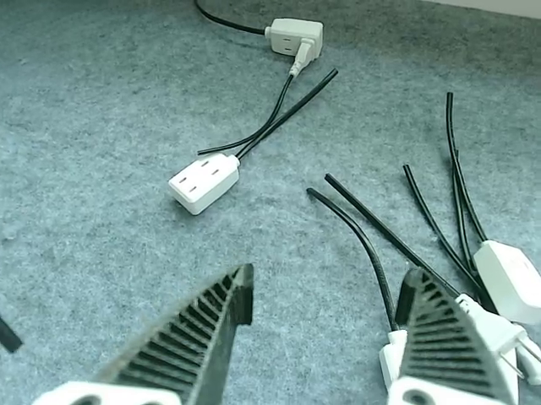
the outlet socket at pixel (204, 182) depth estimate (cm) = 28.8
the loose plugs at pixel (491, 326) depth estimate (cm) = 21.7
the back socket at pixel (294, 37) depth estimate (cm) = 36.6
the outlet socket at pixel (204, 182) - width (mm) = 33
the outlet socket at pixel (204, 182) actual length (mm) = 56
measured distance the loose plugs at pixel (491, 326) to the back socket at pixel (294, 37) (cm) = 29.3
